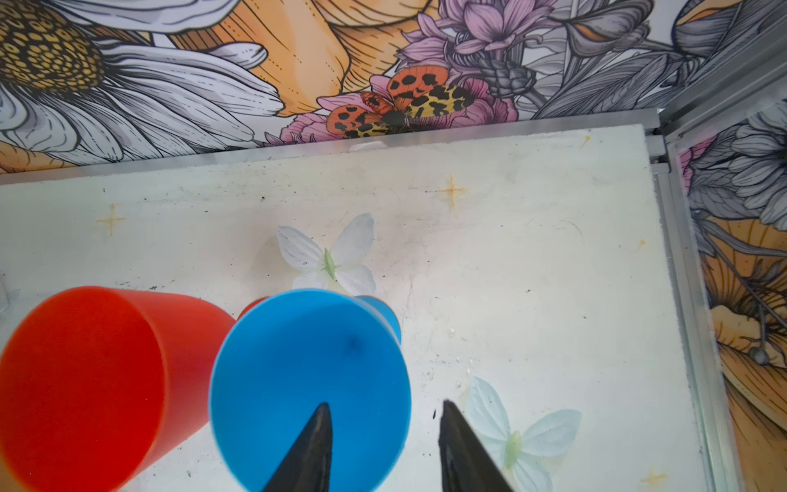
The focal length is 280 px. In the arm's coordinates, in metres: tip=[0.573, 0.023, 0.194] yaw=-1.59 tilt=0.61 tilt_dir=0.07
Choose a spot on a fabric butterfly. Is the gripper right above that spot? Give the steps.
Fabric butterfly: at (419, 96)
Going straight down, the gripper lands at: (399, 340)
Error right in the image ≈ 0.020 m
Error up in the image ≈ 0.216 m
Image right, in the arm's axes = (cos(yaw), sin(yaw)) = (cos(-1.59), sin(-1.59)) = (-0.019, -1.000)
Image up, in the arm's axes = (-sin(yaw), cos(yaw)) = (1.000, -0.019)
Move = error right × image right + error up × image up = 0.020 × (-0.019, -1.000) + 0.216 × (1.000, -0.019) = (0.216, -0.024) m
Goal = tip + move = (0.573, 0.023) + (0.216, -0.024) = (0.789, -0.001) m
Distance to move = √(0.216² + (-0.024)²) = 0.217 m
Lined up (within 0.02 m)? 0.217 ≥ 0.02, so no
